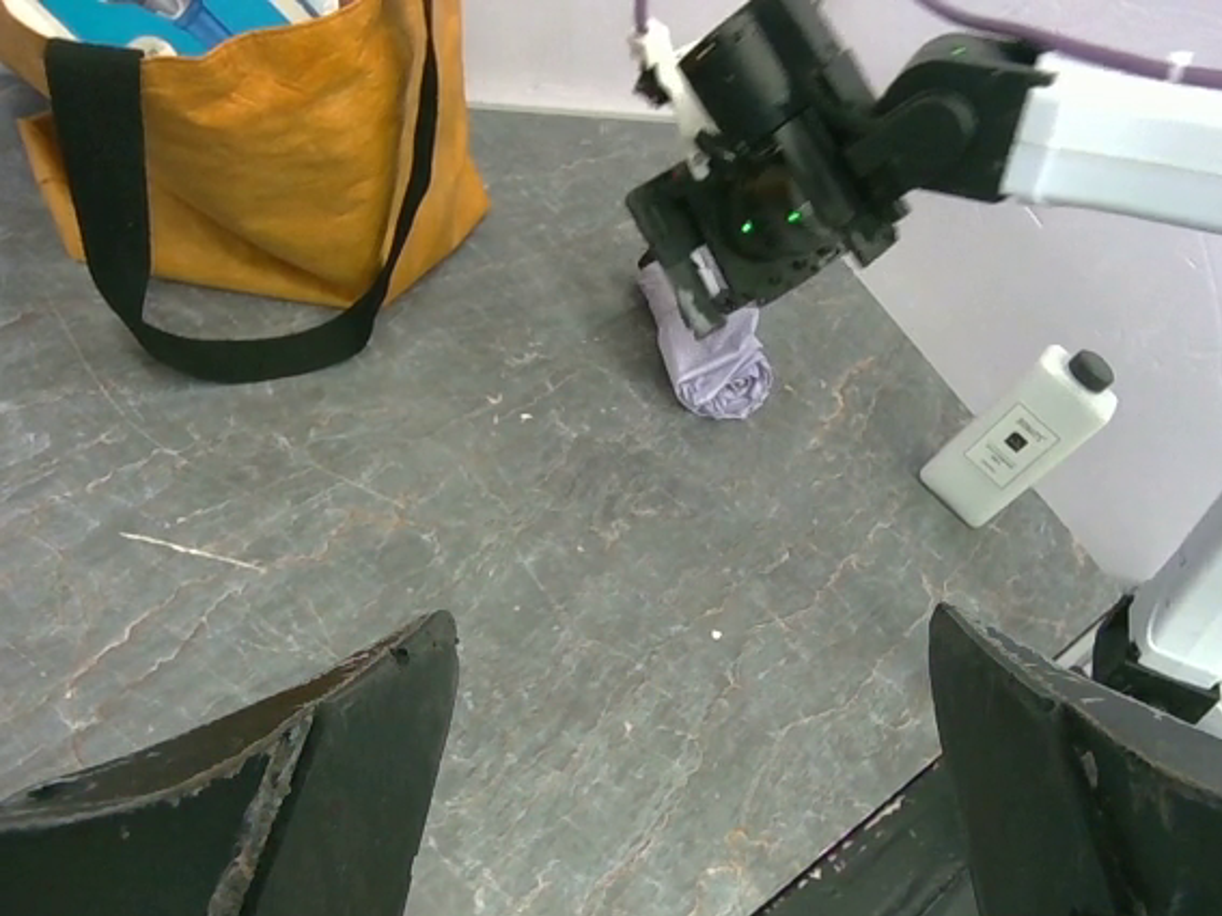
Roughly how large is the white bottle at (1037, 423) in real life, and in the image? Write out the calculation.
Actual size ~ 17.9 cm
Edge pixels: (950, 507), (1103, 361)
Size in the image = sqrt((1103 - 950)**2 + (507 - 361)**2) = 211 px
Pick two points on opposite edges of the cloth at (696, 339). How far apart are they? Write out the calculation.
Actual size ~ 7.8 cm
Edge pixels: (663, 351), (757, 320)
Size in the image = sqrt((757 - 663)**2 + (351 - 320)**2) = 99 px
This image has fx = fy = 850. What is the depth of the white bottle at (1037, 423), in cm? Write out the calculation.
Depth = focal length * actual size / size in the image = 850 * 17.9 / 211 = 72.1 cm
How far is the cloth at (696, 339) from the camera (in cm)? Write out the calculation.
Depth = focal length * actual size / size in the image = 850 * 7.8 / 99 = 67.0 cm
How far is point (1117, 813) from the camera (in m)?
0.082
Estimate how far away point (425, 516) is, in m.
0.514
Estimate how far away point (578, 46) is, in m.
0.838
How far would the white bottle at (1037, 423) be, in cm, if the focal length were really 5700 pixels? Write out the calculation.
Depth = focal length * actual size / size in the image = 5700 * 17.9 / 211 = 483.6 cm
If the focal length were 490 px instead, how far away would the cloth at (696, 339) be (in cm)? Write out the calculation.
Depth = focal length * actual size / size in the image = 490 * 7.8 / 99 = 38.6 cm
